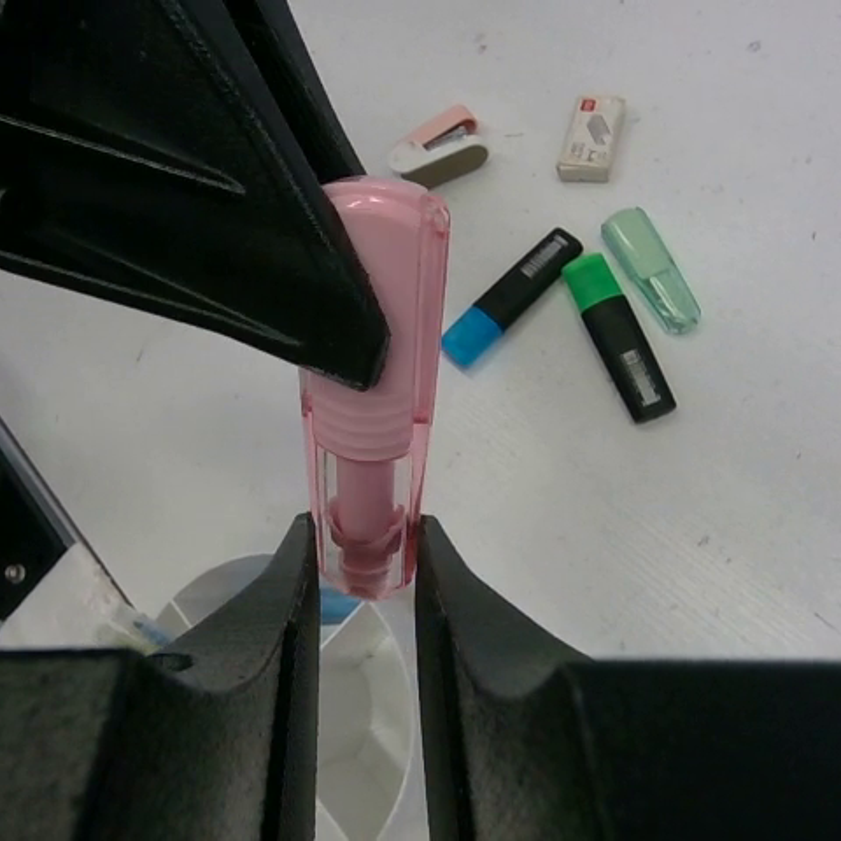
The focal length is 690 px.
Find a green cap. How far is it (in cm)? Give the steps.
Pixel: (587, 275)
Opposite edges: (570, 290), (611, 271)
Size in pixels = sqrt((611 - 570)^2 + (290 - 271)^2) = 45 px
True size ≈ 2.6 cm
Depth = focal length * true size / size in pixels = 690 * 2.6 / 45 = 39.9 cm
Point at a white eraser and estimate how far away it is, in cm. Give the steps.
Pixel: (600, 114)
Opposite edges: (580, 180), (604, 96)
Size in pixels = sqrt((604 - 580)^2 + (180 - 96)^2) = 87 px
True size ≈ 5.8 cm
Depth = focal length * true size / size in pixels = 690 * 5.8 / 87 = 46.0 cm
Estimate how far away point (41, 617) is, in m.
0.469
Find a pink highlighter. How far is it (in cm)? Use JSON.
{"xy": [367, 437], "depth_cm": 12.7}
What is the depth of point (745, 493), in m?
0.357
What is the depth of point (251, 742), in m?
0.069
